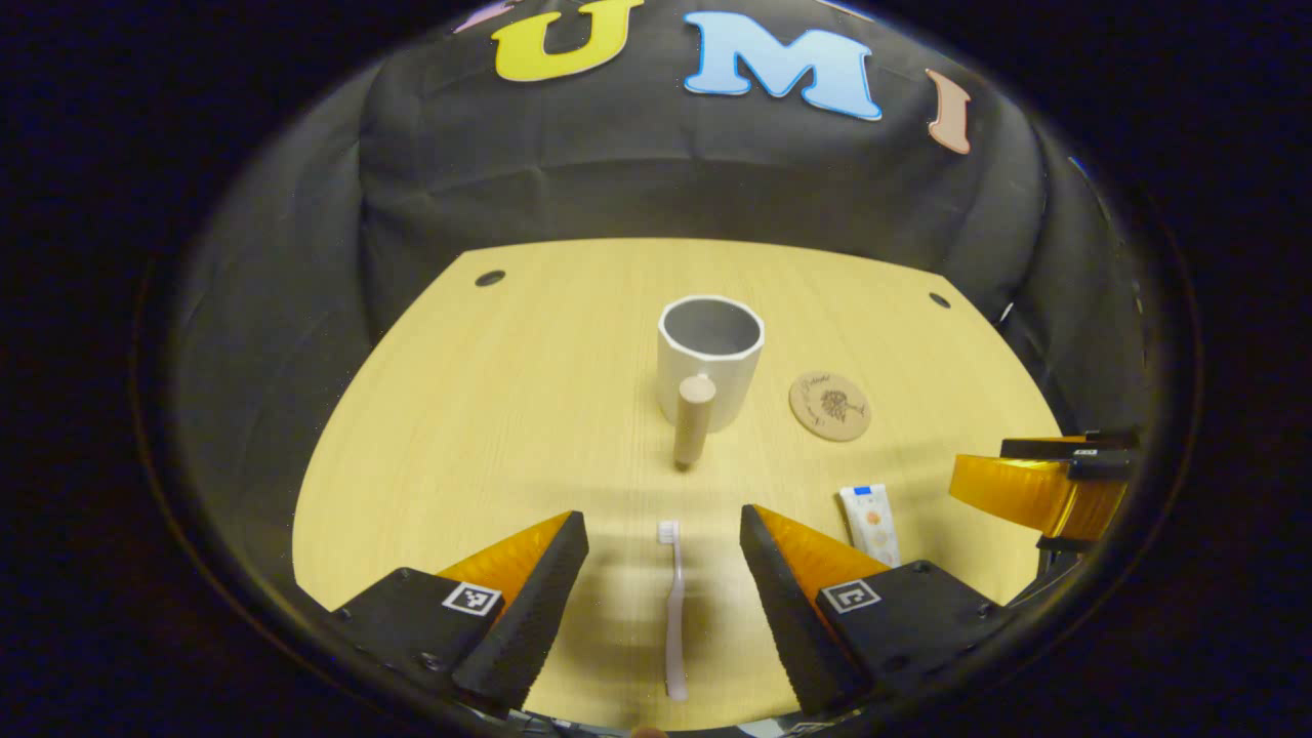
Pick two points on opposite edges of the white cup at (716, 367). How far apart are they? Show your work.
True size ≈ 8.7 cm
Opposite edges: (659, 347), (750, 379)
Size in pixels = √((750 − 659)² + (379 − 347)²) = 96 px
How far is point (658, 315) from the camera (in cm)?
47.6
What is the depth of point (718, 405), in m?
0.299
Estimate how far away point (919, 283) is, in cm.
59.6
